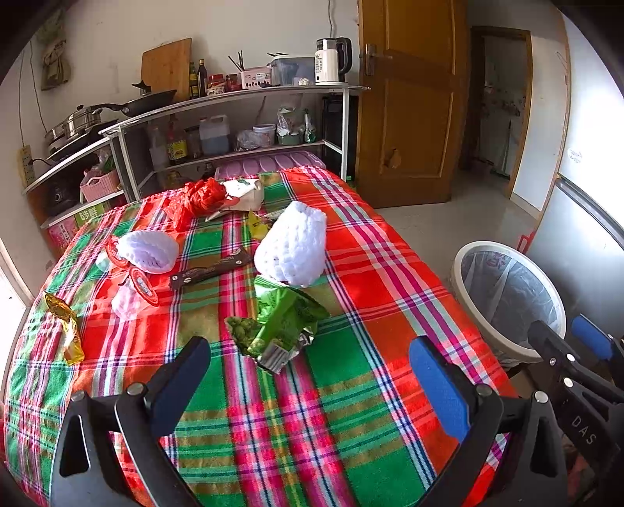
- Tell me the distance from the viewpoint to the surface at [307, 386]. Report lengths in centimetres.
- 15.5 centimetres
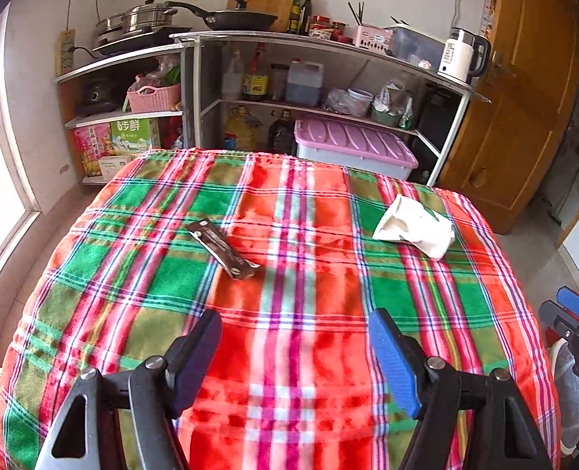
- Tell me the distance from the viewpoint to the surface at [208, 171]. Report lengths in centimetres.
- 30.7 centimetres
